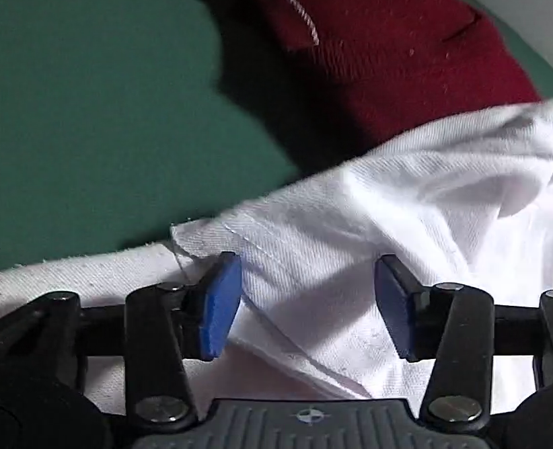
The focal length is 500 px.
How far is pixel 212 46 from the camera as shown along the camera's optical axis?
0.29 metres

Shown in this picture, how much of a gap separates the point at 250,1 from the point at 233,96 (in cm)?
7.7

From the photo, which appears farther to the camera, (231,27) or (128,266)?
(231,27)

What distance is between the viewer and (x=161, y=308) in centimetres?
8.8

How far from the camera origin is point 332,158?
25.7 cm

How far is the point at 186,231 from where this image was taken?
0.502 feet

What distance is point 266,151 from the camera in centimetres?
24.6

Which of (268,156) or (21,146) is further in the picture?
(268,156)

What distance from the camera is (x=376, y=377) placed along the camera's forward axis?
13.9 cm

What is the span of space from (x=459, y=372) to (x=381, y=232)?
7.5 cm

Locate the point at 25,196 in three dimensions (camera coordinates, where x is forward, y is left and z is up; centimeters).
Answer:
(18.3, 10.2, 0.7)

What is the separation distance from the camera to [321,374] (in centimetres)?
13.5

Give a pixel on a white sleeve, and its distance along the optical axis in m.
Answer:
(375,215), 0.141 m

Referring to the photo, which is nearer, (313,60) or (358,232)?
(358,232)

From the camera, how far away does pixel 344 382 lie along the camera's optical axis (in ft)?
0.45

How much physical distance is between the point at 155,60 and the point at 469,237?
0.644ft

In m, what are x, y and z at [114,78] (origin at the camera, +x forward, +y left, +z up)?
(0.242, 0.086, 0.074)

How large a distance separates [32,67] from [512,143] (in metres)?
0.23

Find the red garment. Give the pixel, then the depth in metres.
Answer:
(361, 7), 0.254 metres
